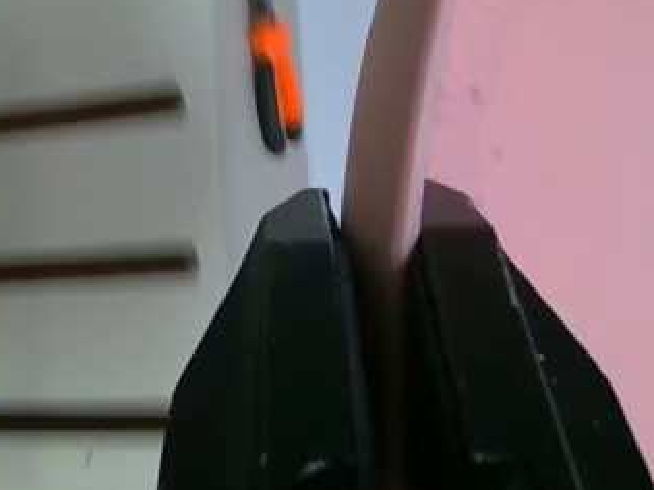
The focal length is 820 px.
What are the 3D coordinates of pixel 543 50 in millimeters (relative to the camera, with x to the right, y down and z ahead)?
(36, -33, 136)

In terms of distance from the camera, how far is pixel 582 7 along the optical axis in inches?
5.67

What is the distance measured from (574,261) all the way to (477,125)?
0.037 m

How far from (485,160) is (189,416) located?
0.074 meters

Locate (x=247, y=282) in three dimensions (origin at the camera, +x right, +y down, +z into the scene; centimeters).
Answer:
(-0.7, 0.3, 7.2)

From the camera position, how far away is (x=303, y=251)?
0.075 meters

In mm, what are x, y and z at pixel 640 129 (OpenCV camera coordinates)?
(61, -23, 162)

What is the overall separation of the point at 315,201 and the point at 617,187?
0.302 feet

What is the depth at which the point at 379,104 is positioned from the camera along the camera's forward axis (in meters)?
0.080

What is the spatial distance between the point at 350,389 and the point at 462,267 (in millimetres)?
17

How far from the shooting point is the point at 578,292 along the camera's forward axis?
147 mm

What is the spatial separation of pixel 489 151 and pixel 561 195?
0.075 ft

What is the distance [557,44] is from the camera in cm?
13.9

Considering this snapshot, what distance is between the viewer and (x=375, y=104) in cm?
8.0

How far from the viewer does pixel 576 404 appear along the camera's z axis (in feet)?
0.226

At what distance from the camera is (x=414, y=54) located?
0.253 ft

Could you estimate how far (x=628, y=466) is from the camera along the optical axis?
0.219 feet
